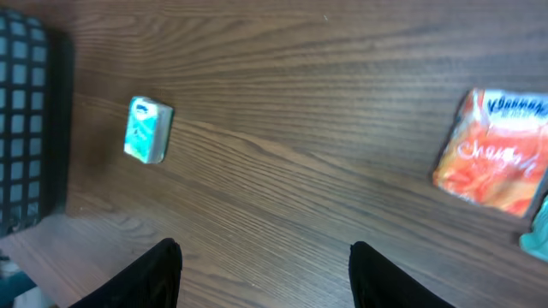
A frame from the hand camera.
<question>200 millimetres forward along the gripper axis — would that still leave it short of the orange pack?</question>
<answer>no</answer>
<question>How far do the fingertips need to slide left or right to match up with the orange pack, in mm? Roughly is fine. Write numbers in words.</question>
<answer>one hundred forty-three millimetres to the right</answer>
